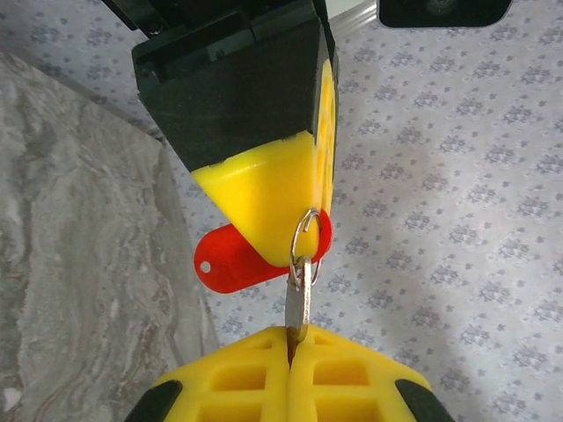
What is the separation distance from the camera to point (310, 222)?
0.320 ft

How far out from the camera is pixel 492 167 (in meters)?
0.671

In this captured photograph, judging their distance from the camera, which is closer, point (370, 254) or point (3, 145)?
point (3, 145)

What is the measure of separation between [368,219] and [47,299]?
22.52 inches

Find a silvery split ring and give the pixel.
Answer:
[304, 236]

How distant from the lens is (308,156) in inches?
3.50

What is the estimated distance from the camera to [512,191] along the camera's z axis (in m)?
0.651

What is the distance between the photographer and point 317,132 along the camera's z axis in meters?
0.092

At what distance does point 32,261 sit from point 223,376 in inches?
19.08

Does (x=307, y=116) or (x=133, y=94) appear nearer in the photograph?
(x=307, y=116)

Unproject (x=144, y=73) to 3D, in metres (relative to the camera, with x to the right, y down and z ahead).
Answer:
(-0.045, -0.045, 0.112)

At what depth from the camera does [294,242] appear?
3.74 inches

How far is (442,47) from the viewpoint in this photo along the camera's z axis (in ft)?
2.470

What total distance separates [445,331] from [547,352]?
159 millimetres

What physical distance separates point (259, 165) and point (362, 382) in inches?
2.20

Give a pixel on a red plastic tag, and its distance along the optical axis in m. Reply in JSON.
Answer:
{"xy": [230, 261], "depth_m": 0.111}

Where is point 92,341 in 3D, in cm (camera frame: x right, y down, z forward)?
(-26.3, 18.0, 47.1)

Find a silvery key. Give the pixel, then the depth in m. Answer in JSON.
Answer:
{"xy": [297, 303], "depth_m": 0.086}

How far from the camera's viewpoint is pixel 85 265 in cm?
51.6

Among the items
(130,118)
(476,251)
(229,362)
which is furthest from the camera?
(130,118)
